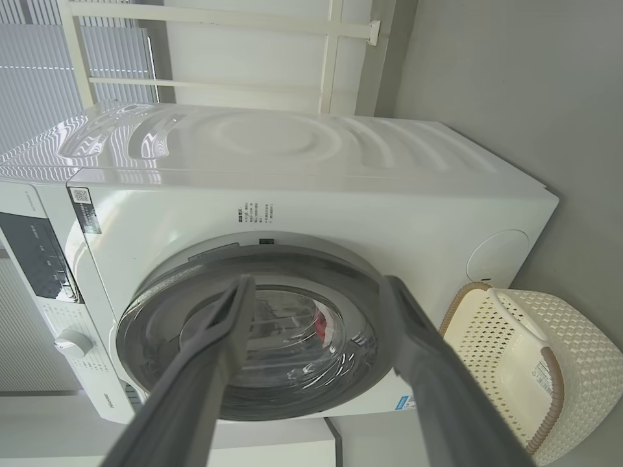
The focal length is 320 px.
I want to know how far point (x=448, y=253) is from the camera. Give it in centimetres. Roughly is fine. roughly 51 centimetres
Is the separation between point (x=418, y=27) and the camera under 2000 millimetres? yes
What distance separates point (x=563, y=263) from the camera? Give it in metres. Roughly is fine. roughly 0.51 metres
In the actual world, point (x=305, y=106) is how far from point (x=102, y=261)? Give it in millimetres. roughly 1116 millimetres
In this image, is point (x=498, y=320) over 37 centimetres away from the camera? yes
